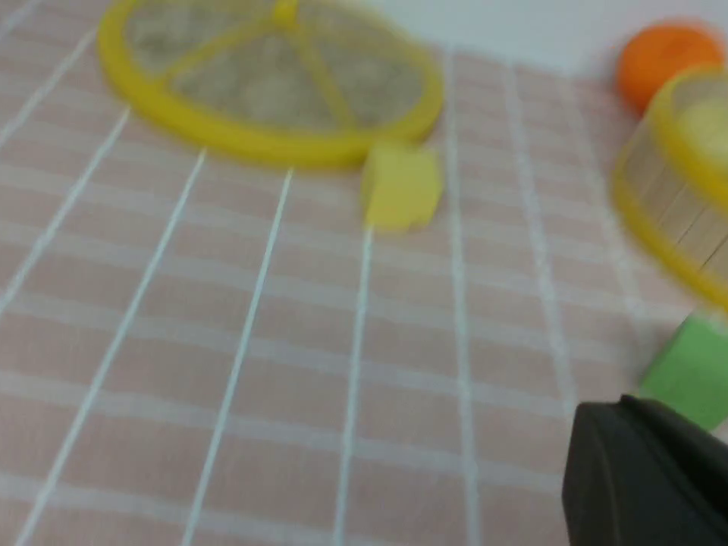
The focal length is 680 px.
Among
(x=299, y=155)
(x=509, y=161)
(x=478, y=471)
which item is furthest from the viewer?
(x=509, y=161)

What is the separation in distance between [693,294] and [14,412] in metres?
0.334

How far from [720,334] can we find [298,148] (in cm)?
22.4

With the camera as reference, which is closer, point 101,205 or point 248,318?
point 248,318

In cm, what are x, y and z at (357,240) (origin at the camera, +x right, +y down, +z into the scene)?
(-0.3, -1.7, 35.2)

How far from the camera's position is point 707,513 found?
88 millimetres

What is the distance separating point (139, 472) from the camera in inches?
9.07

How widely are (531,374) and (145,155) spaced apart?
0.738 feet

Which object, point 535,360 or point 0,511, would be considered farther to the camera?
point 535,360

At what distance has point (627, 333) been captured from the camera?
0.347 metres

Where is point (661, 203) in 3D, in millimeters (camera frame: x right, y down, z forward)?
(165, -38, 384)

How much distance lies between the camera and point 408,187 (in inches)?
13.52

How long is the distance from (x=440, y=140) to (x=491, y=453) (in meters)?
0.232

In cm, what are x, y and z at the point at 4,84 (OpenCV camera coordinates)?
(-19.7, -10.4, 37.7)

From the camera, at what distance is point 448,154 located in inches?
17.02

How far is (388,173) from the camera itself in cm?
34.5

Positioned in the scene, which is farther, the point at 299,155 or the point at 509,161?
the point at 509,161

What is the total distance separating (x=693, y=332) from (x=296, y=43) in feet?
0.904

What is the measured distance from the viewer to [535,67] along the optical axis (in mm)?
554

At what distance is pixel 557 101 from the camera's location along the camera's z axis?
51.8 centimetres

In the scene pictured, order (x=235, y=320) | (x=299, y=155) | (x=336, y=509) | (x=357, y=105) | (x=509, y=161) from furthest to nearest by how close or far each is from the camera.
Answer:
(x=509, y=161) > (x=357, y=105) > (x=299, y=155) > (x=235, y=320) > (x=336, y=509)

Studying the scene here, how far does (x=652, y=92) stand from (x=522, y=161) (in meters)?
0.132

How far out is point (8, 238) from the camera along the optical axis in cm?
29.6
